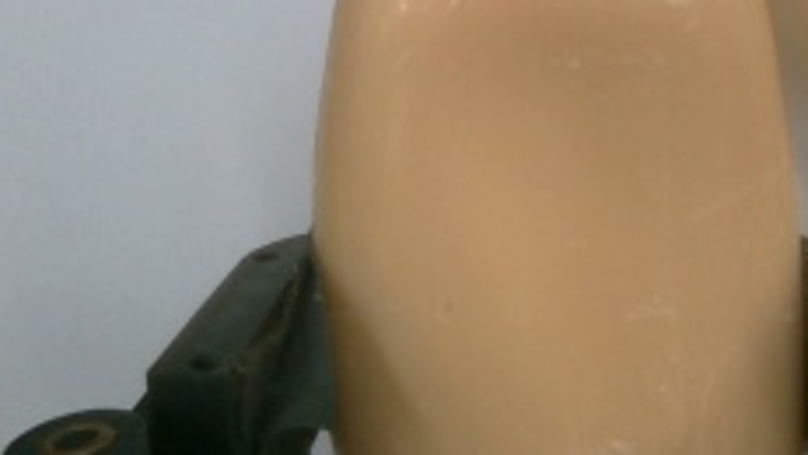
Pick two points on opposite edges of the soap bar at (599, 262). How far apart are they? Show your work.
Physical size ≈ 5.3 cm
Opposite edges: (320, 267), (799, 259)
Apparent size = √((799 - 320)² + (267 - 259)²) = 479 px
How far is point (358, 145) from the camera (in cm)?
7.9
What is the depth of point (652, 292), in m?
0.077
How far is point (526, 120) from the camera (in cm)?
7.6
